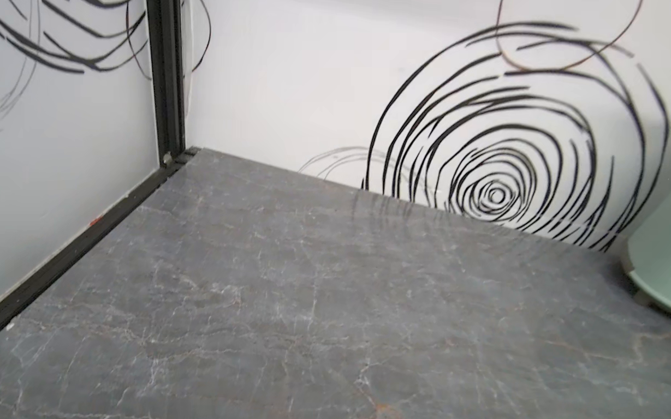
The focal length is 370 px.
the point at x=61, y=268 camera distance ... 26.1 cm
d_depth(the point at x=590, y=112, the point at x=29, y=103) ... 18.9 cm
the point at x=379, y=114 → the point at x=590, y=112 length ... 21.7 cm
the point at x=79, y=394 depth (from camera) ... 18.7 cm
the point at x=61, y=268 / the point at x=29, y=103 distance ... 13.8 cm
the point at x=618, y=28 depth from viewpoint ... 44.0 cm
dist the point at x=595, y=122 to the point at x=618, y=28 ... 8.4 cm
